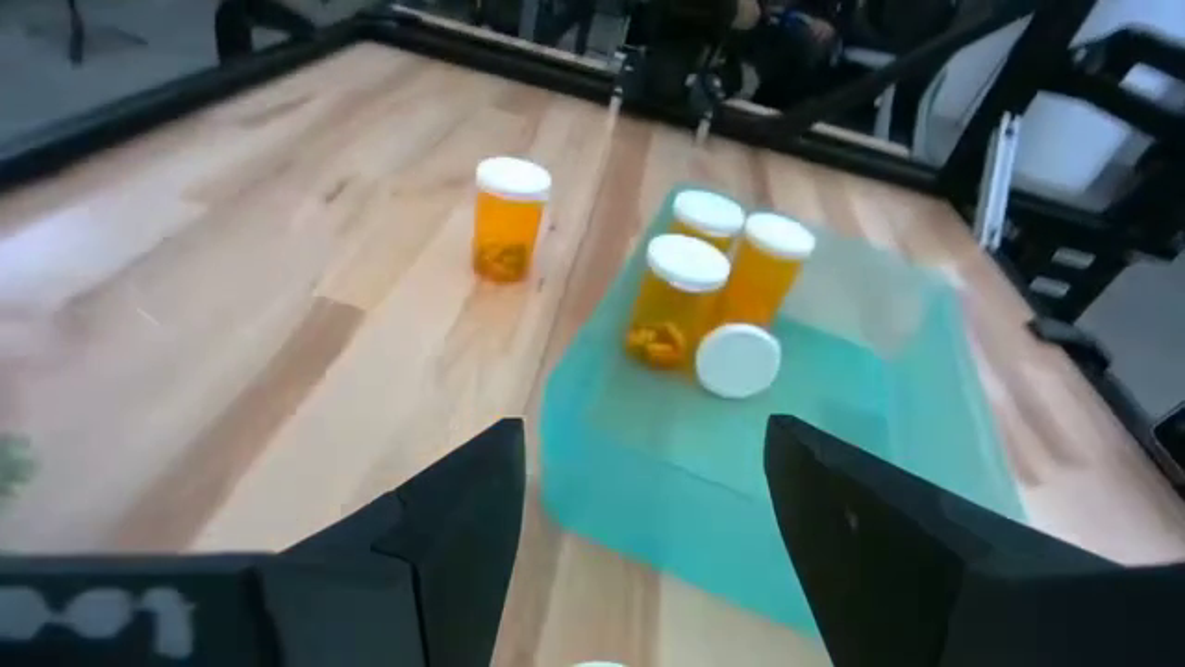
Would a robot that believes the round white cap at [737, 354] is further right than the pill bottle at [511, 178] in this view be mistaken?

no

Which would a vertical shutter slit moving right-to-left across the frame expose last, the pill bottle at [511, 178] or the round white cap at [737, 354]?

the pill bottle

